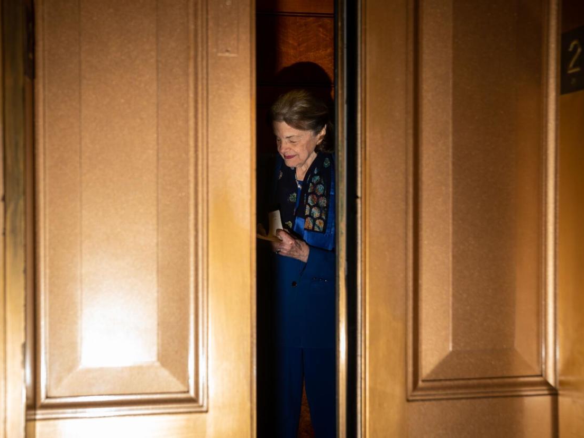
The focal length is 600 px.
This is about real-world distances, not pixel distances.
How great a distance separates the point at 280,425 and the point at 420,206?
1142mm

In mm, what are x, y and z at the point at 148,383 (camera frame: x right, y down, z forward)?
(-366, 419, 1514)

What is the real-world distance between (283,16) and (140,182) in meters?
1.78

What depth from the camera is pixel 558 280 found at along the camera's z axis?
65.5 inches

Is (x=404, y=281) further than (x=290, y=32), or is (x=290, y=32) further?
(x=290, y=32)

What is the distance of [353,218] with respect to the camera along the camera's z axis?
5.21 feet

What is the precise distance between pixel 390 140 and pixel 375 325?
1.60 feet

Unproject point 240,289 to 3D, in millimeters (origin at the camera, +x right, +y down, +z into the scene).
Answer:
(-133, 180, 1532)

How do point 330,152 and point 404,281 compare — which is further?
point 330,152

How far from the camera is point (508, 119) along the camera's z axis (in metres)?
1.64

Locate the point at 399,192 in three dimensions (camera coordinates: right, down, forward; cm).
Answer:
(29, -7, 159)

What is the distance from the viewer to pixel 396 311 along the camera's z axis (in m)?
1.59

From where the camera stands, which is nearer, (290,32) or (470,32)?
(470,32)

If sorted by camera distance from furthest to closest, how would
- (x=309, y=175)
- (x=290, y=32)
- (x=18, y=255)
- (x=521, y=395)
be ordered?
(x=290, y=32)
(x=309, y=175)
(x=521, y=395)
(x=18, y=255)

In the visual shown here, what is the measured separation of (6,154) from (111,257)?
0.35 m

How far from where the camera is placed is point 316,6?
2970mm

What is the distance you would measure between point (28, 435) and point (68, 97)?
0.84 m

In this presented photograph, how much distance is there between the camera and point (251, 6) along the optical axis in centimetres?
153

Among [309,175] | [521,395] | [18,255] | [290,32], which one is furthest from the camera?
[290,32]

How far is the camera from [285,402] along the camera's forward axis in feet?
7.52

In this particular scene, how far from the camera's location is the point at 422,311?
1619 mm

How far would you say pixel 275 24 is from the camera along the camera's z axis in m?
3.00

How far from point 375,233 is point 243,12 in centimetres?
67
